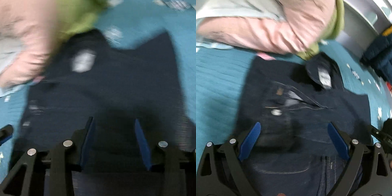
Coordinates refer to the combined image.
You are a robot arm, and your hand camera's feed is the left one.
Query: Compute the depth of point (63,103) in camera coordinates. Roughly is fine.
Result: ~0.27 metres
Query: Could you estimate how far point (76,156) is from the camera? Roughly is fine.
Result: ~0.07 metres
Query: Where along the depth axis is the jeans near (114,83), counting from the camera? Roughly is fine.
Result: ~0.22 metres
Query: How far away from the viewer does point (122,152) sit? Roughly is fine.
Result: ~0.16 metres
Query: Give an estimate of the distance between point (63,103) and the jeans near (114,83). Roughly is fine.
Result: ~0.12 metres
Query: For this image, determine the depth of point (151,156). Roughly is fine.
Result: ~0.07 metres
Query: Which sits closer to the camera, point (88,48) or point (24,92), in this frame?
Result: point (88,48)
